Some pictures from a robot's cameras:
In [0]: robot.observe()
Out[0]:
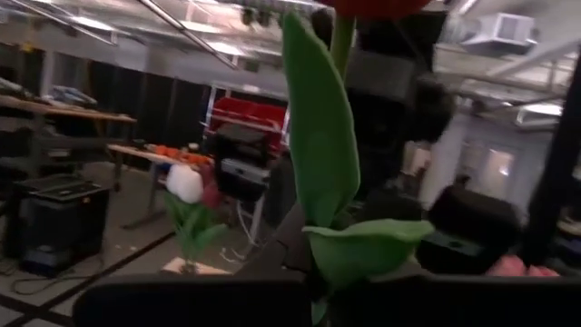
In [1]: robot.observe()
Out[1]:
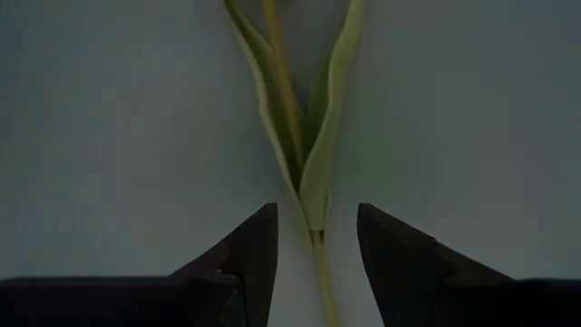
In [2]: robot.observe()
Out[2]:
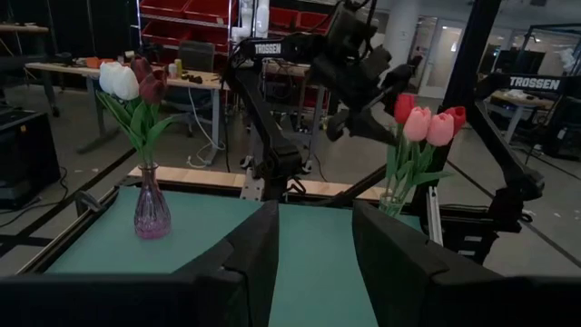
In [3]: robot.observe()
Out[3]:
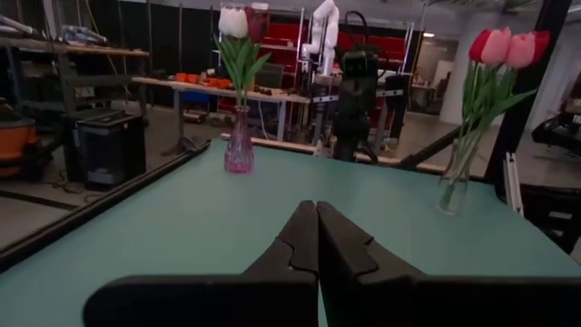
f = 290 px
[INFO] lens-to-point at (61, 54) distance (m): 2.97
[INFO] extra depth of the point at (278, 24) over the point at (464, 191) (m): 3.40
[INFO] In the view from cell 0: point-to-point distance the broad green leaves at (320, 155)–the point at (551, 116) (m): 6.66
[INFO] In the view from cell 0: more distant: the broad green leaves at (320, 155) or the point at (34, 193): point at (34, 193)
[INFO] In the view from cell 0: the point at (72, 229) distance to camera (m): 2.06
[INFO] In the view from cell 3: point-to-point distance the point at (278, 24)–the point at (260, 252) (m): 4.15
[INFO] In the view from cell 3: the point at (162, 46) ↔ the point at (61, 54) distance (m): 1.91
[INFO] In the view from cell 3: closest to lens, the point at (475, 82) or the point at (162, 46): point at (475, 82)
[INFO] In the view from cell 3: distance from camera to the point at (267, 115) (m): 3.66
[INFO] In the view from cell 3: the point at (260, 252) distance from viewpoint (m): 0.40
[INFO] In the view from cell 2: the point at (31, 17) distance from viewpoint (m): 3.96
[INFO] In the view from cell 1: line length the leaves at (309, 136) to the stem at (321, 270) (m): 0.07
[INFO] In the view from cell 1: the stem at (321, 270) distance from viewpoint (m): 0.14
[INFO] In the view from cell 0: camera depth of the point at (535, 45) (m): 3.33
